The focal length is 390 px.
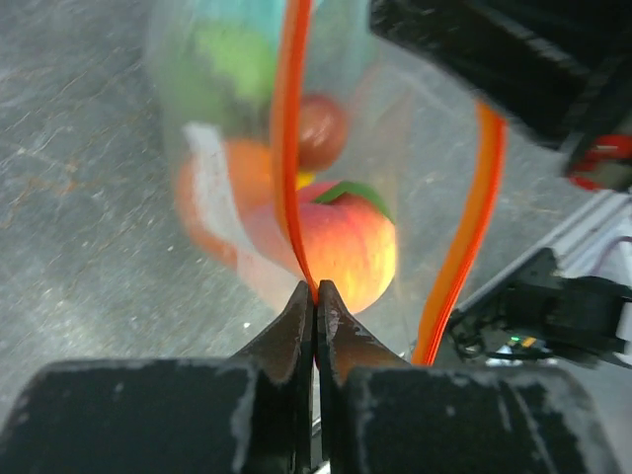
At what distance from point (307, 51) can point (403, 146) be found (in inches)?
5.48

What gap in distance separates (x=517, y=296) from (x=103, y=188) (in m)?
0.448

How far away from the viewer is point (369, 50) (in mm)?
399

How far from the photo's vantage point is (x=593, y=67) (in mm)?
95

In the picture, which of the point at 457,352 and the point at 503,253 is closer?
the point at 457,352

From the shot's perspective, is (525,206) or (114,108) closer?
(114,108)

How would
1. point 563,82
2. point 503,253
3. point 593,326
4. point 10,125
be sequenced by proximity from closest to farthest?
point 563,82, point 10,125, point 593,326, point 503,253

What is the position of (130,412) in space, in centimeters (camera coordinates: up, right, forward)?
(-1.4, -1.6, 3.1)

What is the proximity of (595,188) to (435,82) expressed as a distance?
378mm

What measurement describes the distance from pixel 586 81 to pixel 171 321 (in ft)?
1.053

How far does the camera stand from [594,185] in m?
0.099

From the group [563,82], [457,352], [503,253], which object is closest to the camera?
[563,82]

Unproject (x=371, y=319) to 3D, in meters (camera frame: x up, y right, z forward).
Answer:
(-0.088, 0.053, 0.410)

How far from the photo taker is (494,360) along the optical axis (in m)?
0.476

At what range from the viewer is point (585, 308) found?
375mm

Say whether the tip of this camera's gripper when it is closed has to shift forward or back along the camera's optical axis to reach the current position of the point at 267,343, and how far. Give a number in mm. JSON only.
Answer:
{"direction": "back", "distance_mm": 63}

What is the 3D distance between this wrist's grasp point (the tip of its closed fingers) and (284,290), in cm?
21.9

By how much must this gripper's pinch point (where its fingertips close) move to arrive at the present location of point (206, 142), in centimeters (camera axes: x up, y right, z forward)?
(9.9, -9.6, 18.0)

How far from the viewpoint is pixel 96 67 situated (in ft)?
0.974

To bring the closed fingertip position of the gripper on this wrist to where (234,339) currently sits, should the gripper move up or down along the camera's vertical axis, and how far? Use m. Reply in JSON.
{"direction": "down", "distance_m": 0.074}

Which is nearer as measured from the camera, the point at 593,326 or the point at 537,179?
the point at 593,326

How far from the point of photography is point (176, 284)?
32.7 cm

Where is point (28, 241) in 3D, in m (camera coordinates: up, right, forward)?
(-0.004, -0.218, 0.282)

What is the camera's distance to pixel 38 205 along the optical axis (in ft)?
0.932

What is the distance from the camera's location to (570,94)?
10.4 centimetres

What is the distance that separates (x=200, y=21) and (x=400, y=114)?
8.48 inches

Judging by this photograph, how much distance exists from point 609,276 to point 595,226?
88 mm
